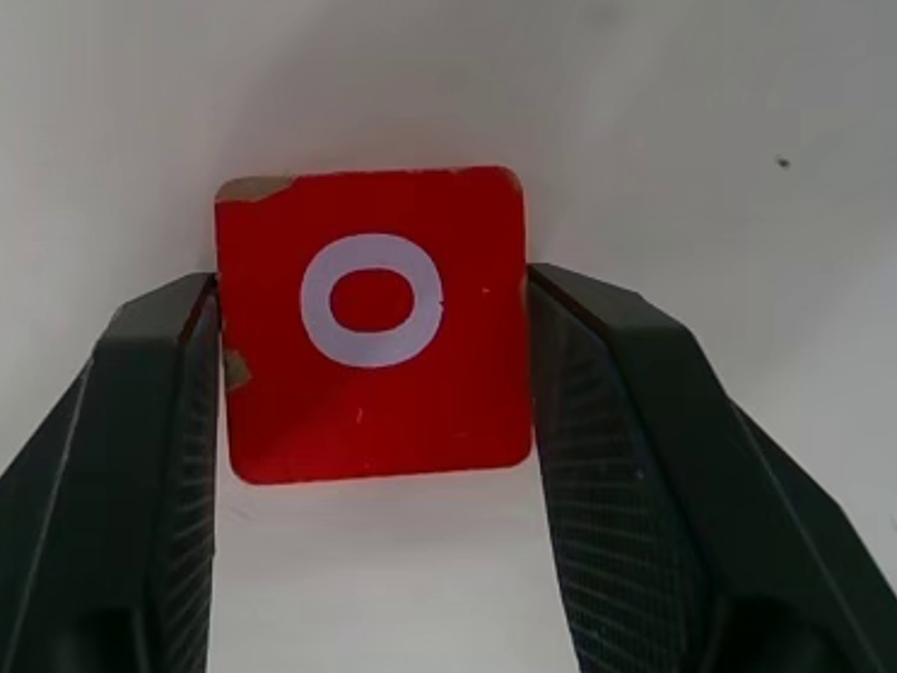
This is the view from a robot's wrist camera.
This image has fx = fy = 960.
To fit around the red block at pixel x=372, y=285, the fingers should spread 3.0 centimetres.
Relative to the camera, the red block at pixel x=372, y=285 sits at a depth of 9.5 centimetres.
